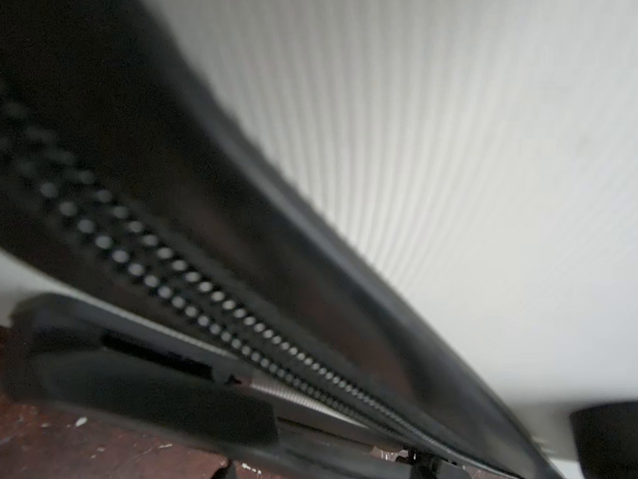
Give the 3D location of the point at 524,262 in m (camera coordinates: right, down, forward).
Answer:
(0.023, 0.003, 0.041)

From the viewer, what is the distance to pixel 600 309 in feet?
0.141

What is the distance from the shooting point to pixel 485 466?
0.349 ft

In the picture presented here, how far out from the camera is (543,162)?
0.035 metres

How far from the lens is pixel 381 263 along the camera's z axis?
0.044 meters

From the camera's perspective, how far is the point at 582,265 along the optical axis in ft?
0.130

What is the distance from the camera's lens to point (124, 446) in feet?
0.424

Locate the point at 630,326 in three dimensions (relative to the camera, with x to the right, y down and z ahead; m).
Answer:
(0.038, 0.010, 0.044)

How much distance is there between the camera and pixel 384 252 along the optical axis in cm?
4.2

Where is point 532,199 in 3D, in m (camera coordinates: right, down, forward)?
(0.021, -0.003, 0.037)

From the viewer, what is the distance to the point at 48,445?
0.368 ft

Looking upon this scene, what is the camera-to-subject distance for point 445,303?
4.8 centimetres
